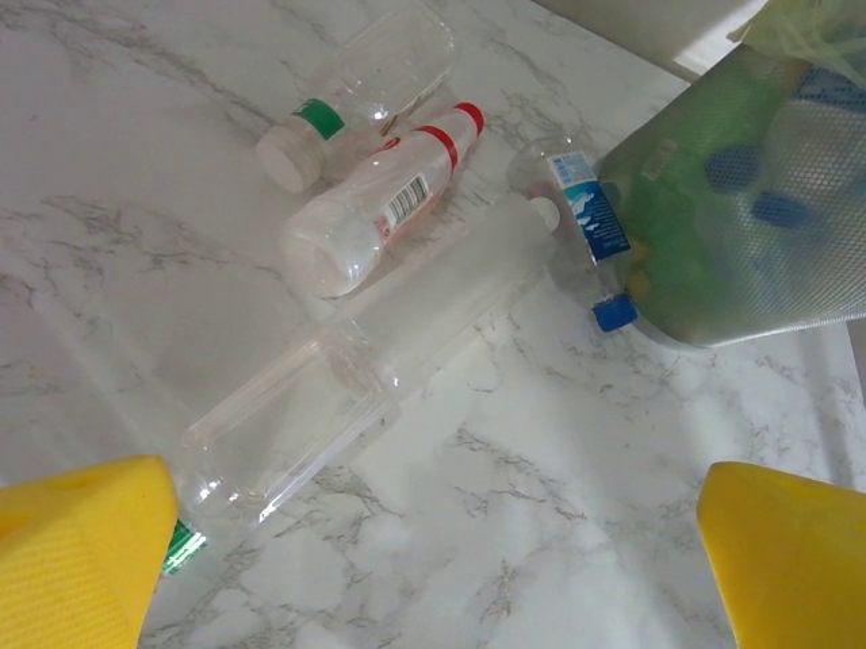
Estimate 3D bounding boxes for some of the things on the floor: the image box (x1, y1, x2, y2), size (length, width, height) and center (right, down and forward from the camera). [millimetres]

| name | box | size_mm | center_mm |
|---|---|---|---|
| clear plastic bottle | [281, 103, 483, 297] | [199, 51, 60] | [-23, -97, 362] |

